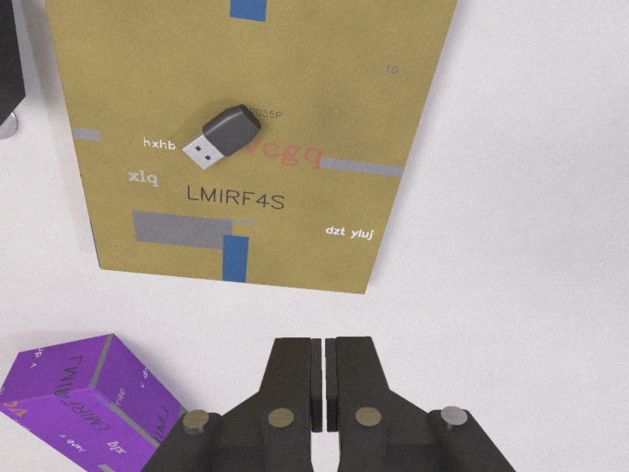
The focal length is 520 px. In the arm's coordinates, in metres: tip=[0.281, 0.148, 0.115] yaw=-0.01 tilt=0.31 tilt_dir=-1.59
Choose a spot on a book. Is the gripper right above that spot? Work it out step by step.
Book: at (303, 156)
Going straight down, the gripper lands at: (320, 118)
Offset right in the picture: about -0.007 m
Offset up in the picture: about -0.017 m
Picture right, in the arm's axes = (cos(yaw), sin(yaw)) = (cos(-0.01), sin(-0.01)) = (1.000, -0.010)
Picture up, in the arm's axes = (-sin(yaw), cos(yaw)) = (0.010, 1.000)
Move = offset right * picture right + offset up * picture up = -0.007 * (1.000, -0.010) + (-0.017) * (0.010, 1.000) = (-0.007, -0.017) m
Goal = tip + move = (0.281, 0.148) + (-0.007, -0.017) = (0.274, 0.131) m
Distance to move = sqrt((-0.007)^2 + (-0.017)^2) = 0.018 m
Lined up (within 0.02 m)? 0.018 < 0.02, so yes
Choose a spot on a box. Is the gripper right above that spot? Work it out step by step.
Box: at (91, 403)
Going straight down, the gripper lands at: (320, 118)
Offset right in the picture: about -0.130 m
Offset up in the picture: about -0.163 m
Picture right, in the arm's axes = (cos(yaw), sin(yaw)) = (cos(-0.01), sin(-0.01)) = (1.000, -0.010)
Picture up, in the arm's axes = (-sin(yaw), cos(yaw)) = (0.010, 1.000)
Move = offset right * picture right + offset up * picture up = -0.130 * (1.000, -0.010) + (-0.163) * (0.010, 1.000) = (-0.132, -0.162) m
Goal = tip + move = (0.281, 0.148) + (-0.132, -0.162) = (0.149, -0.014) m
Distance to move = sqrt((-0.132)^2 + (-0.162)^2) = 0.209 m
Lined up (within 0.02 m)? 0.209 >= 0.02, so no
